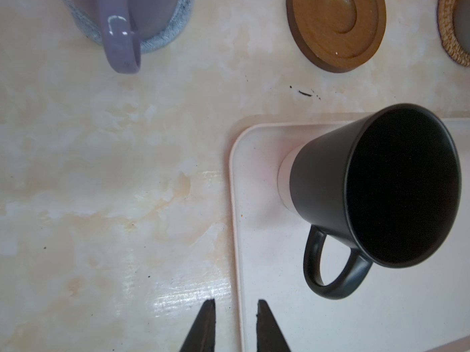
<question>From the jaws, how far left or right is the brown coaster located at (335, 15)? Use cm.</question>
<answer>Right: 10.5 cm</answer>
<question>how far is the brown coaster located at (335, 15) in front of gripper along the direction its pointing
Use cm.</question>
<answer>Around 21.3 cm</answer>
